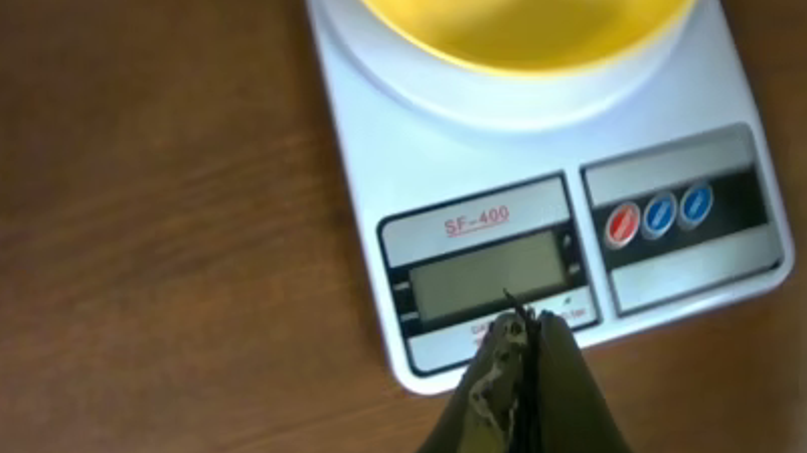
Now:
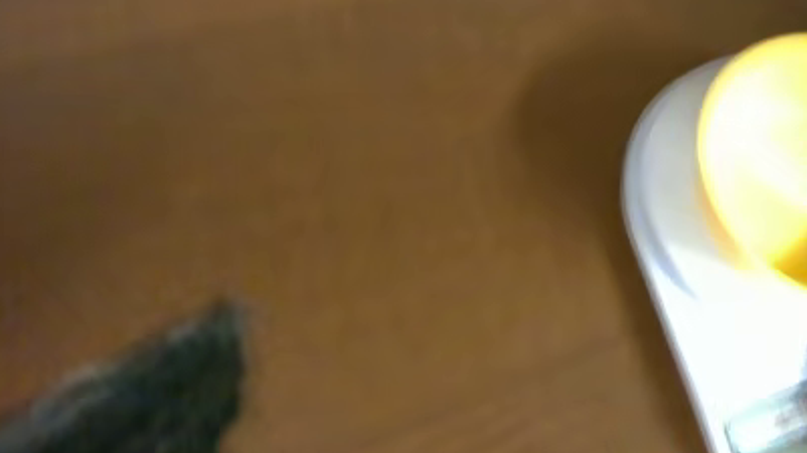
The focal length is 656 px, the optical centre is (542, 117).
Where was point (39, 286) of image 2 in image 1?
out of view
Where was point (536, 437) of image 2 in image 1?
[161, 236]
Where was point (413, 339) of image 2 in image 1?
[14, 113]
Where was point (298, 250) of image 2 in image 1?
out of view
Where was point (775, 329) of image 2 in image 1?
[456, 116]
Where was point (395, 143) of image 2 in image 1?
out of view
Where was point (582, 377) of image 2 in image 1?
[232, 169]
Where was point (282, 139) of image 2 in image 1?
out of view
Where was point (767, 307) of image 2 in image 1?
[446, 88]
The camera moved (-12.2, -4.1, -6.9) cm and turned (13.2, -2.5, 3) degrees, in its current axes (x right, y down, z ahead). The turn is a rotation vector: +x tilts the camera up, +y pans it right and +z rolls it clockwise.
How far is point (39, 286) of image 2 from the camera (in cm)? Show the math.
In image 1: out of view, so can't triangulate
Estimated depth ≈ 30.8 cm
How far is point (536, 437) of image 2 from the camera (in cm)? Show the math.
In image 1: (161, 236)
Lens distortion: small
Corrected for the turn = (161, 236) rotated by (-13.2, 2.5, -3) degrees = (183, 418)
Disparity in x = 183 − 536 = -353 px
Pixels from centre = 183 − 542 = -359 px
Depth = (focal length × move right − pixels from centre × move ahead) / disparity = (656 × (-12.2) − (-359) × (-6.9)) / (-353) = (-8003.2 − 2477.1) / (-353) = -10480.3 / (-353) = 29.7 cm
